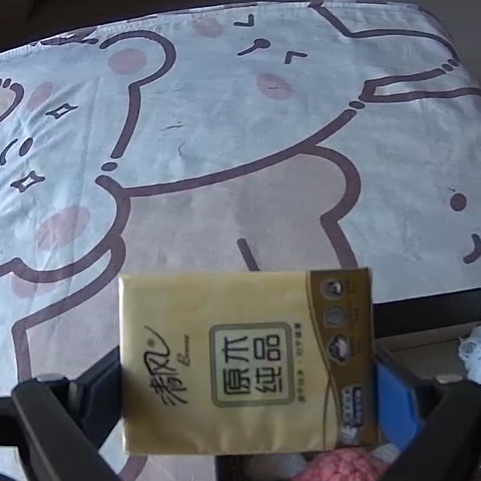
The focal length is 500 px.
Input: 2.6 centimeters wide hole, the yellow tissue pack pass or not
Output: No
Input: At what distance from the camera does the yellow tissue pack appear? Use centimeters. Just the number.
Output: 11.9
